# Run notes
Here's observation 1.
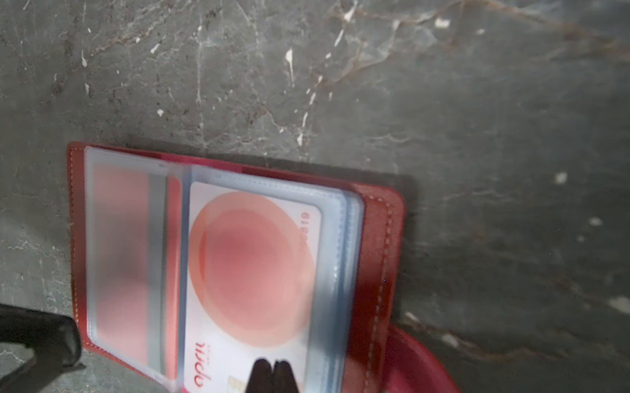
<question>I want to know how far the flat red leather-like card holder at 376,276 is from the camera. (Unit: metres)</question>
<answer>0.103</answer>
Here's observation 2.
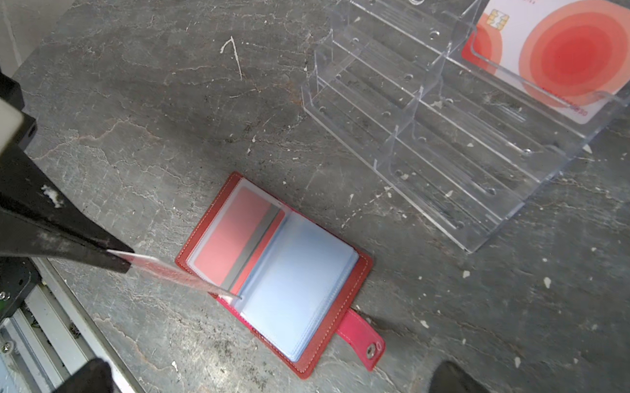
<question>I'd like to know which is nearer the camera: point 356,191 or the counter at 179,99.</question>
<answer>point 356,191</answer>
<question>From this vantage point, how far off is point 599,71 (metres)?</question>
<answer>0.203</answer>
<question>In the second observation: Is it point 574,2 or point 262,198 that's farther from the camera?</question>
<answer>point 262,198</answer>
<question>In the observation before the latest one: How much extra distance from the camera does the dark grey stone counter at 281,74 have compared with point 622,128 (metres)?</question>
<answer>0.029</answer>
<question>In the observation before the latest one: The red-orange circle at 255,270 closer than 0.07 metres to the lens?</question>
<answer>No.</answer>
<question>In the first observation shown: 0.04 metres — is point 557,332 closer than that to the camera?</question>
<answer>No.</answer>
